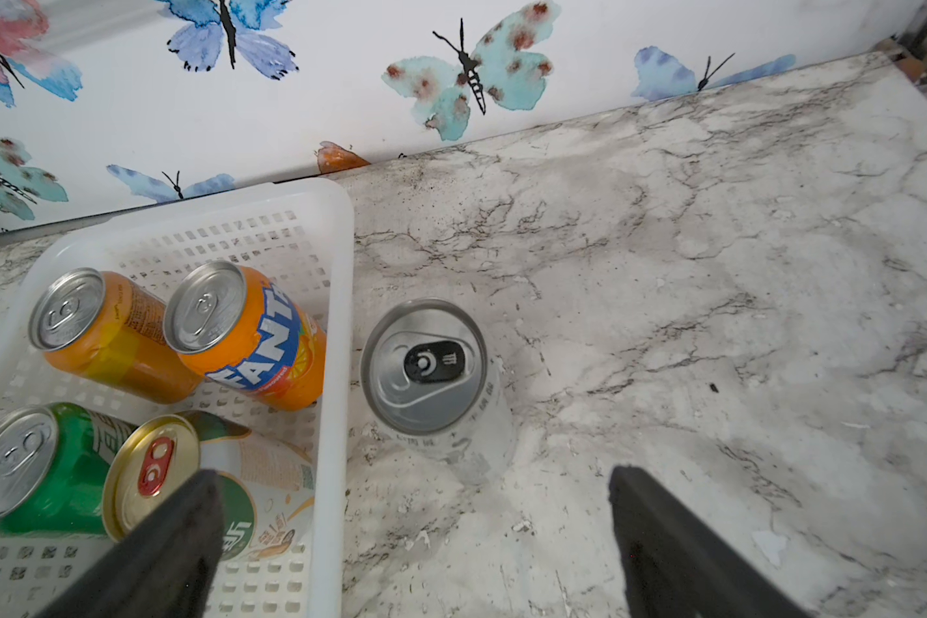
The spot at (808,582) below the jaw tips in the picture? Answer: Yes.
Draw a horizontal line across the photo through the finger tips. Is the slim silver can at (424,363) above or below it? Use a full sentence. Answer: In the photo, the slim silver can at (424,363) is above the finger tips.
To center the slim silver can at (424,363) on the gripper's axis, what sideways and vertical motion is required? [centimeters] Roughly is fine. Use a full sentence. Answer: Aligning the claw with the slim silver can at (424,363) in gripper coordinates takes 1 centimetre to the right and 3 centimetres down.
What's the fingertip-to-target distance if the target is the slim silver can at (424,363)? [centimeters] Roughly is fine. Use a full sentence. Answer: The slim silver can at (424,363) is located 8 centimetres from the end effector's fingertips.
